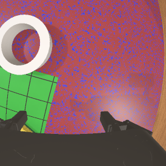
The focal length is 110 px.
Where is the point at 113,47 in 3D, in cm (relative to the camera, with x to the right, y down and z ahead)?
(7.1, -8.0, 24.7)

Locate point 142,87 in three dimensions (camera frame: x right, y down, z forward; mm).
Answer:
(163, 12, 286)

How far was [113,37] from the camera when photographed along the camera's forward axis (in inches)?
9.50

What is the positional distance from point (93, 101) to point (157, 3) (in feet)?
1.168

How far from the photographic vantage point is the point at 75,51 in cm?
23.4

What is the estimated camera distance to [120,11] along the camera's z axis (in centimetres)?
23.0

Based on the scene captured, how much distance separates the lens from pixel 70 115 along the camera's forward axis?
26.7cm

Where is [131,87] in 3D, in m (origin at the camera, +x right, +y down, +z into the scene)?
(0.127, 0.012, 0.279)

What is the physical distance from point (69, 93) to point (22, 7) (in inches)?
8.96

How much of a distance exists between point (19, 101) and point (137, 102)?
30.9 centimetres

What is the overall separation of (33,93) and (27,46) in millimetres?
106

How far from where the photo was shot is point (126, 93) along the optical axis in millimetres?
280

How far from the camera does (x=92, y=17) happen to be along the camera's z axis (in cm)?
22.3

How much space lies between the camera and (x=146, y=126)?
32.8 cm

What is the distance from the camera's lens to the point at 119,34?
0.242 metres

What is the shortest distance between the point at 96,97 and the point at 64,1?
0.234 meters

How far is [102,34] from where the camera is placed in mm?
236
